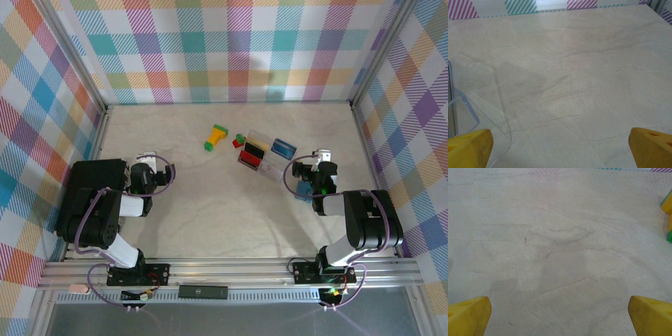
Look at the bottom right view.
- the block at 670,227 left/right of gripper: Right
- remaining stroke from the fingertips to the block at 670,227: 15.0 centimeters
